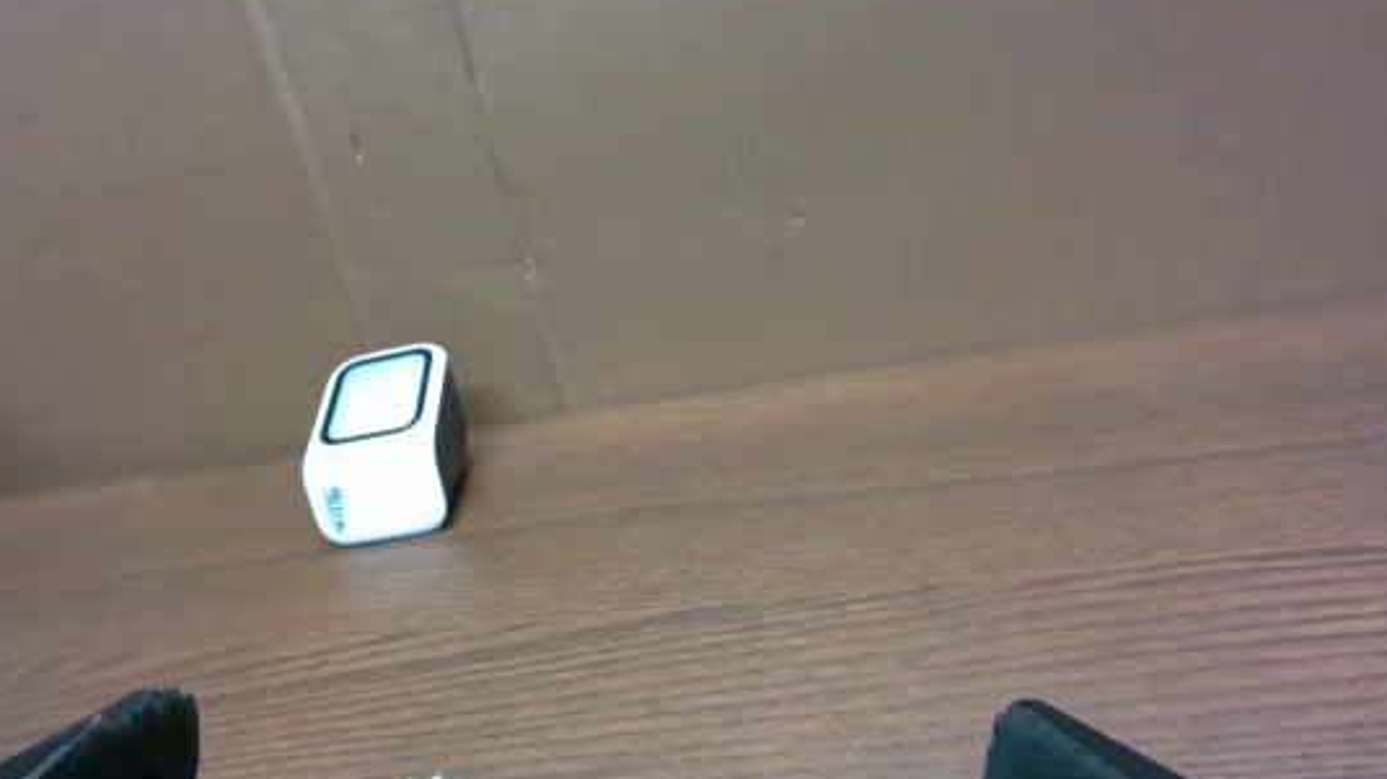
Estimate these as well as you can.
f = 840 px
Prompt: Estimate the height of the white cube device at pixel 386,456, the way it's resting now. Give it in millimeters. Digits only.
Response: 87

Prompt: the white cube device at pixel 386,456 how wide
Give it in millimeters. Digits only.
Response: 107

